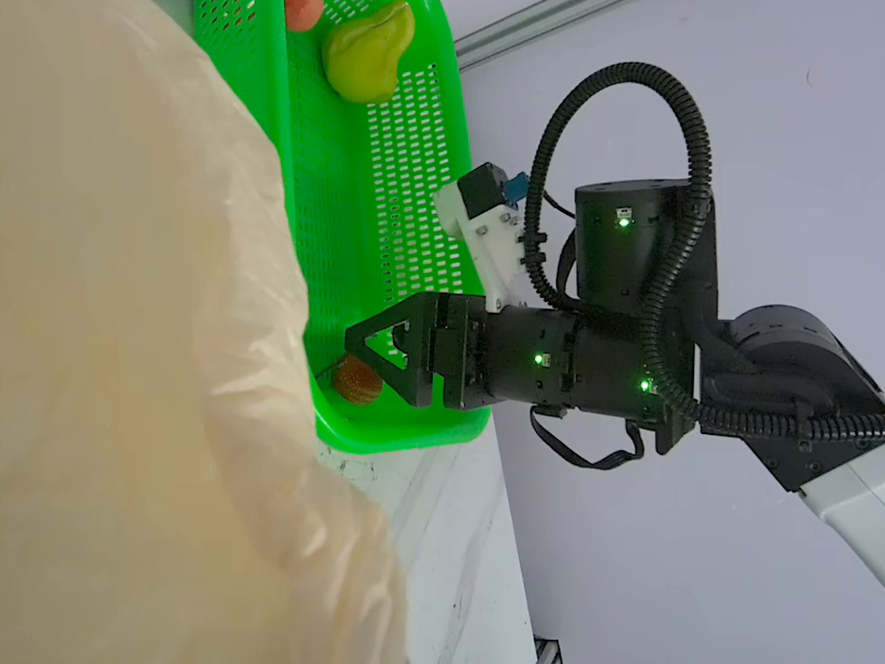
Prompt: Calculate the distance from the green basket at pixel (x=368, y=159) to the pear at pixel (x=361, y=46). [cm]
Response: Close to 9.4 cm.

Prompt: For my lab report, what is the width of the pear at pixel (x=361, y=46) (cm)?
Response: 7.7 cm

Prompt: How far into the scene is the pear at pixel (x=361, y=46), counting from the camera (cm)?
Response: That's 50.0 cm.

